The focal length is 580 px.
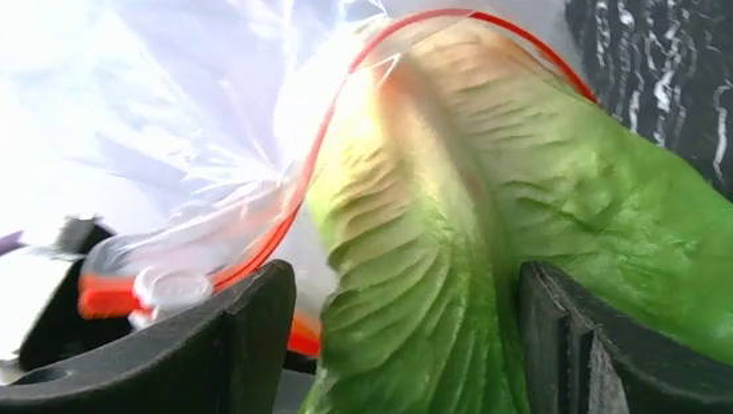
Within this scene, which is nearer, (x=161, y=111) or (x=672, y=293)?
(x=672, y=293)

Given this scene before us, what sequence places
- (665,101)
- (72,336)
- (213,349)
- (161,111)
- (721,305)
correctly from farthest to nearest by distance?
(161,111)
(665,101)
(72,336)
(721,305)
(213,349)

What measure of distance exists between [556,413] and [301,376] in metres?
0.114

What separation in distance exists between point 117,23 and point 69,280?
2.207ft

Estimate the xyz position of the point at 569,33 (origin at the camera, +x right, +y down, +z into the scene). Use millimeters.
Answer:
(297, -253, 811)

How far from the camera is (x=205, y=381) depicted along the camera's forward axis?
0.094m

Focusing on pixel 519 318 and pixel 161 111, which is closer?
pixel 519 318

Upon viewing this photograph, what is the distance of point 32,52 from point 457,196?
0.795m

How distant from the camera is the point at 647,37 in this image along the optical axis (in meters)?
0.608

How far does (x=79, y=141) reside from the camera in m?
0.791

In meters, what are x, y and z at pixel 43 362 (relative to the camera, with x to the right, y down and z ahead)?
(-0.105, 0.051, 0.202)

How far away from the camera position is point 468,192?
0.485ft

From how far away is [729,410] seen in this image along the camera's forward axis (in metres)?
0.047

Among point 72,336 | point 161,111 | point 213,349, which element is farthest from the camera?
point 161,111

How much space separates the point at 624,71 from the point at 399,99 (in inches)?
22.98

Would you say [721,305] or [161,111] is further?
[161,111]

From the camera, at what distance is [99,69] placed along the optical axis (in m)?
0.783

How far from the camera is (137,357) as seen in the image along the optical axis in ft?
0.288

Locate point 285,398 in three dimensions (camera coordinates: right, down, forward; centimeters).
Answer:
(-2.7, 6.6, 20.5)

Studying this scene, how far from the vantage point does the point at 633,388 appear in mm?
69

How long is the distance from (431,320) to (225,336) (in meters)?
0.053

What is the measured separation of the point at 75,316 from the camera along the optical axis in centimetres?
21.1

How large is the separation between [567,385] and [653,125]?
55.8 centimetres
